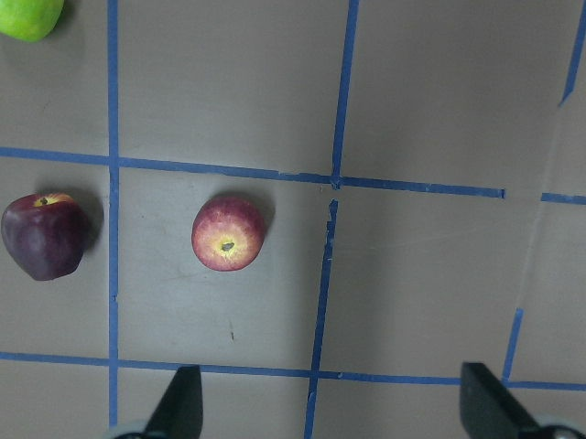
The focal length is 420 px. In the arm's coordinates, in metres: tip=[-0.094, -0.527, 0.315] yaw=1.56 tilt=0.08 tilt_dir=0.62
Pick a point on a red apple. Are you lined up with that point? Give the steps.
Red apple: pixel (46, 228)
Where the gripper would land: (294, 221)
Gap right in the image ≈ -0.239 m
Gap up in the image ≈ 0.012 m
Image right, in the arm's axes = (cos(yaw), sin(yaw)) = (cos(1.56), sin(1.56)) = (0.011, 1.000)
Image up, in the arm's axes = (-sin(yaw), cos(yaw)) = (-1.000, 0.011)
Move = gap right × image right + gap up × image up = -0.239 × (0.011, 1.000) + 0.012 × (-1.000, 0.011) = (-0.015, -0.239) m
Target = tip + move = (-0.094, -0.527) + (-0.015, -0.239) = (-0.109, -0.766) m
Length of the move = √((-0.015)² + (-0.239)²) = 0.239 m
Lined up (within 0.02 m)? 0.239 ≥ 0.02, so no
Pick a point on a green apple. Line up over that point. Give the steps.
Green apple: pixel (27, 20)
Where the gripper would land: (294, 221)
Gap right in the image ≈ -0.231 m
Gap up in the image ≈ 0.199 m
Image right, in the arm's axes = (cos(yaw), sin(yaw)) = (cos(1.56), sin(1.56)) = (0.011, 1.000)
Image up, in the arm's axes = (-sin(yaw), cos(yaw)) = (-1.000, 0.011)
Move = gap right × image right + gap up × image up = -0.231 × (0.011, 1.000) + 0.199 × (-1.000, 0.011) = (-0.202, -0.229) m
Target = tip + move = (-0.094, -0.527) + (-0.202, -0.229) = (-0.296, -0.756) m
Length of the move = √((-0.202)² + (-0.229)²) = 0.305 m
Lined up already (within 0.02 m)? 0.305 ≥ 0.02, so no
